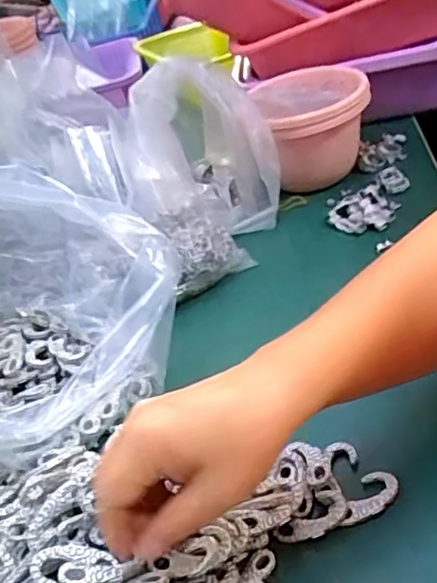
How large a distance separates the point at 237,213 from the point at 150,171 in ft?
0.33

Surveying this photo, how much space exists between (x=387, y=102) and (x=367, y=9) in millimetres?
104

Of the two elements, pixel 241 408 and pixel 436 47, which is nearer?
pixel 241 408

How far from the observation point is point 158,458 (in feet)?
0.90

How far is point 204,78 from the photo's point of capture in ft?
2.00

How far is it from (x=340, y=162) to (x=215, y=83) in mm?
171

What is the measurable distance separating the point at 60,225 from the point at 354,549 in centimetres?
42.9

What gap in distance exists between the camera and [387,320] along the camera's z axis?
12.24 inches

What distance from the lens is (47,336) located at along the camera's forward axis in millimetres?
545

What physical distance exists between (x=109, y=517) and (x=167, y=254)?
19.8 cm

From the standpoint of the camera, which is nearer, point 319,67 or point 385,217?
point 385,217

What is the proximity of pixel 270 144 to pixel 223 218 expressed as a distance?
3.55 inches

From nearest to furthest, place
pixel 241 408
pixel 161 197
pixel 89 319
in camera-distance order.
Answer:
pixel 241 408 < pixel 89 319 < pixel 161 197

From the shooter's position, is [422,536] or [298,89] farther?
[298,89]

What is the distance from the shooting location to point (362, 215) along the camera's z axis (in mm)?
630

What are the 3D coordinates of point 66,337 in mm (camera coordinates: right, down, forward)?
(-136, 44, 539)

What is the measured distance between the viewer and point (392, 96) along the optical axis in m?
0.75

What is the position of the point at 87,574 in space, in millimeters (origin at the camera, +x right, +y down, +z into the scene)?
(-74, 159, 316)

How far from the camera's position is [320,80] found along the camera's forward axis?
71.1 cm

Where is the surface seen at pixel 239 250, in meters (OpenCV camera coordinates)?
(0.023, -0.039, 0.620)

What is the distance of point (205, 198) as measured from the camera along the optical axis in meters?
0.67

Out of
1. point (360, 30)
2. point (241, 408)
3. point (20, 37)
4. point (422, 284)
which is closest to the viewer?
point (241, 408)

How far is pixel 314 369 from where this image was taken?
0.29 metres
